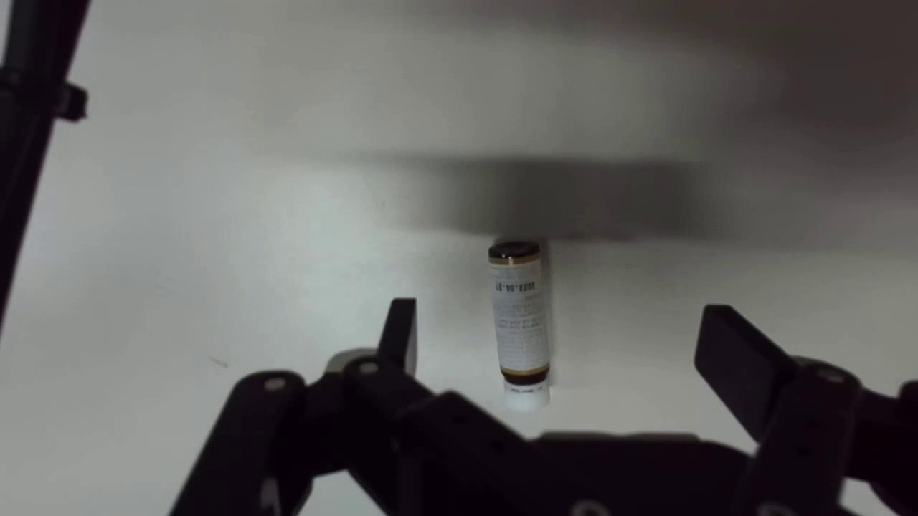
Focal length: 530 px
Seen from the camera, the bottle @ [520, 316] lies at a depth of 249 mm.
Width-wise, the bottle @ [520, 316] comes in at 24 mm.
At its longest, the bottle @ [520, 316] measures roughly 85 mm.
